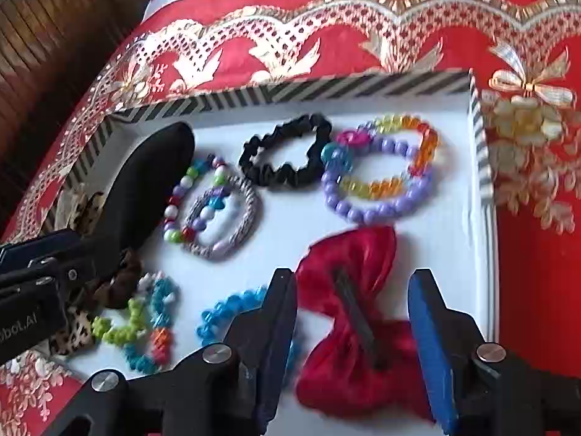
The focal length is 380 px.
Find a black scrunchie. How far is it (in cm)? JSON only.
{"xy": [265, 176], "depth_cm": 24.3}
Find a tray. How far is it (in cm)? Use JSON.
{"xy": [451, 238], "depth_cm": 20.1}
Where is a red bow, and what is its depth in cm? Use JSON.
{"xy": [361, 369], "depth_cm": 15.5}
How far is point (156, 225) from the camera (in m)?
0.254
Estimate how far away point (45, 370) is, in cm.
20.3
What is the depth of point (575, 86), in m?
0.246
